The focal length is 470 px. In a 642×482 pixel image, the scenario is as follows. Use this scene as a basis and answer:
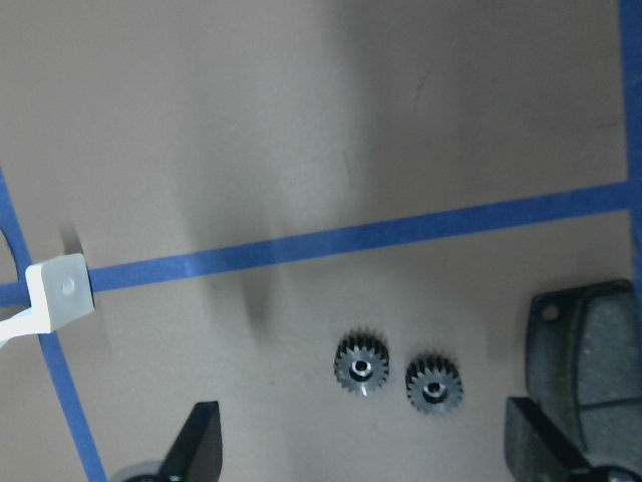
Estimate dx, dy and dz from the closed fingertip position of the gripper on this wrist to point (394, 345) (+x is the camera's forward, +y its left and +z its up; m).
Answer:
(0.044, -0.019, 0.012)

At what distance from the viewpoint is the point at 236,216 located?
0.646 ft

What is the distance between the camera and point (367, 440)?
21.7 centimetres

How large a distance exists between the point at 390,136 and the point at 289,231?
5.7cm

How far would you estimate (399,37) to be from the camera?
17.4cm

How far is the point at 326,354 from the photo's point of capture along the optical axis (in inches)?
8.20

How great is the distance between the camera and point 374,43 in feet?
0.577

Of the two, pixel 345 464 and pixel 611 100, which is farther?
pixel 345 464

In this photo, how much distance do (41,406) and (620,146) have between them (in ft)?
0.919

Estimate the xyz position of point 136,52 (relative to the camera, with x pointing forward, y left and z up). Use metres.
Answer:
(0.184, 0.074, 0.075)

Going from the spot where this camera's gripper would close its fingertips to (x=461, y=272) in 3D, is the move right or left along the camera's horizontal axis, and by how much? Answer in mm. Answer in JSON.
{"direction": "right", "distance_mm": 45}

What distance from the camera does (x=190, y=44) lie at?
0.596 ft

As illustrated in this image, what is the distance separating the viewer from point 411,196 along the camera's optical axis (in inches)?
7.40

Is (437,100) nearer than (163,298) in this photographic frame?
Yes

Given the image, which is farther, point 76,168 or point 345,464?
point 345,464

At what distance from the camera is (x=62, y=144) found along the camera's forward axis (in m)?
0.196

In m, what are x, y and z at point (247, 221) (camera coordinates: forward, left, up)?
(0.197, 0.032, 0.009)

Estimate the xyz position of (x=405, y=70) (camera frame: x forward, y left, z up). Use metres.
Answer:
(0.177, -0.031, 0.066)

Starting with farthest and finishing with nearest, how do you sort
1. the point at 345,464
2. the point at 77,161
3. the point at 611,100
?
1. the point at 345,464
2. the point at 77,161
3. the point at 611,100

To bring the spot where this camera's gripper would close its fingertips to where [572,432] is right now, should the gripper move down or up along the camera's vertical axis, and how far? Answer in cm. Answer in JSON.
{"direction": "down", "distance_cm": 2.1}

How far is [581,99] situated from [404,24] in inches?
2.83

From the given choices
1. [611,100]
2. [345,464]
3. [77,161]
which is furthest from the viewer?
[345,464]

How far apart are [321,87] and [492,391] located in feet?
0.486

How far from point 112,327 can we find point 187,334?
1.39 inches

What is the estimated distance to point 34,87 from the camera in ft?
0.626

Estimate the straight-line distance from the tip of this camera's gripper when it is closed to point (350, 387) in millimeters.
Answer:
42
